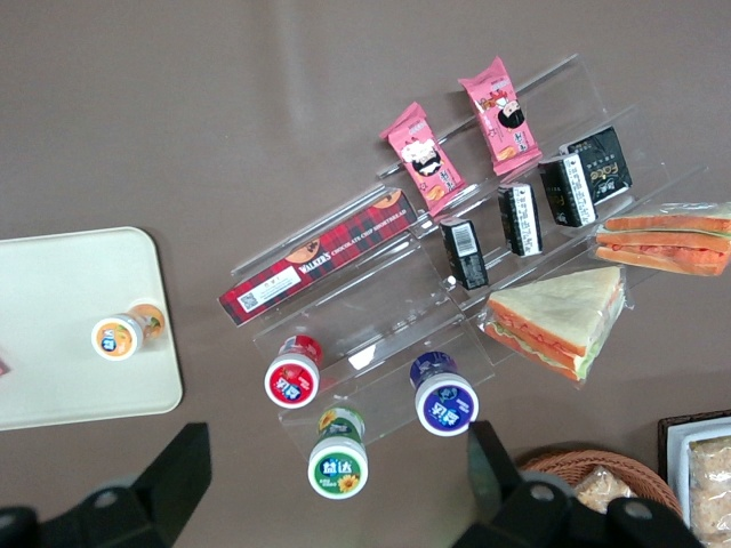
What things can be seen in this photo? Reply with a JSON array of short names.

["pale tray", "small jar with an orange and white lid", "clear tiered display stand", "pink snack packets", "red plaid box", "small black boxes", "bottles with white caps", "wrapped sandwiches", "wicker basket", "dark-rimmed tray with wrapped food", "black gripper parts"]

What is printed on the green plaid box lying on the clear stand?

The plaid box is red rather than green, and it has pictures of cookies on it.

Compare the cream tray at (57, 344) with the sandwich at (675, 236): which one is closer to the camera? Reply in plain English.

The sandwich is nearer the lens.

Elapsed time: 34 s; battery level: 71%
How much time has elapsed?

The elapsed time is 34 seconds.

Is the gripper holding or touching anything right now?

No, the gripper does not appear to be holding or touching anything.

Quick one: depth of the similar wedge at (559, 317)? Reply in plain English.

Estimated at 38.4 cm.

